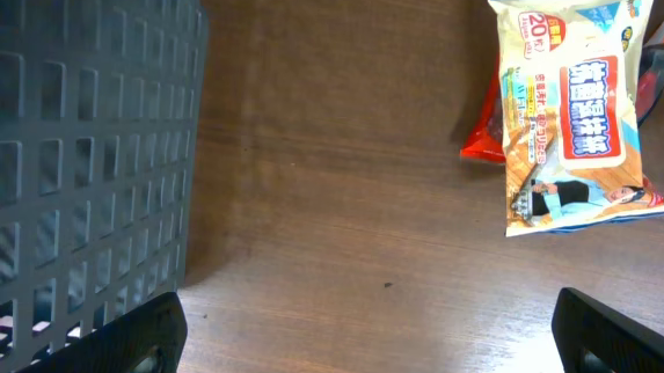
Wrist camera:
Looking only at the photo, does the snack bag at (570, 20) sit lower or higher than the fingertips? higher
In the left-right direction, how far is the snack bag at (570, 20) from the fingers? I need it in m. 0.159 metres to the right
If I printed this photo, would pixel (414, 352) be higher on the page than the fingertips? no
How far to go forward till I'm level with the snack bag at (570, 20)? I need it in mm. around 253 millimetres
